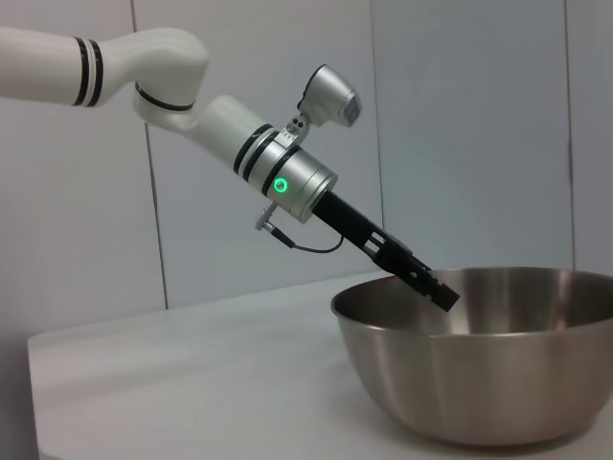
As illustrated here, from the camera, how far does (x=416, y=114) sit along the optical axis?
36.32 inches

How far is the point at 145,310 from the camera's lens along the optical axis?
2.754ft

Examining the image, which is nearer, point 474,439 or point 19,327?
point 474,439

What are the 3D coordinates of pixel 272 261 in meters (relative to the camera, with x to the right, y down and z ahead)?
(-0.065, 0.048, 0.925)

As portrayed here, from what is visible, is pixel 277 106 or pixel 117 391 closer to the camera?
pixel 117 391

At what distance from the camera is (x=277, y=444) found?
44.8 cm

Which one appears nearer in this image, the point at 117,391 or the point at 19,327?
the point at 117,391

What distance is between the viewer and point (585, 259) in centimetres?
71.4

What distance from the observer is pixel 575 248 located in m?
0.723

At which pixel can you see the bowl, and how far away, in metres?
(498, 374), 0.366 metres

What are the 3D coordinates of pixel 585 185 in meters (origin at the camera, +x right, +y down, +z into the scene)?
(0.326, -0.055, 0.700)

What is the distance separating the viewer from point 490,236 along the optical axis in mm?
830

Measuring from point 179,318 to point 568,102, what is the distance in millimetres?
577

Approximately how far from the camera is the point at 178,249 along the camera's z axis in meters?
0.852

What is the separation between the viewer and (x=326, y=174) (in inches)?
20.87

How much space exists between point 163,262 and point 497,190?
48.6 centimetres

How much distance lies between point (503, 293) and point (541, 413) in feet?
0.531

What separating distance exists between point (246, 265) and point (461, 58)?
0.441 meters
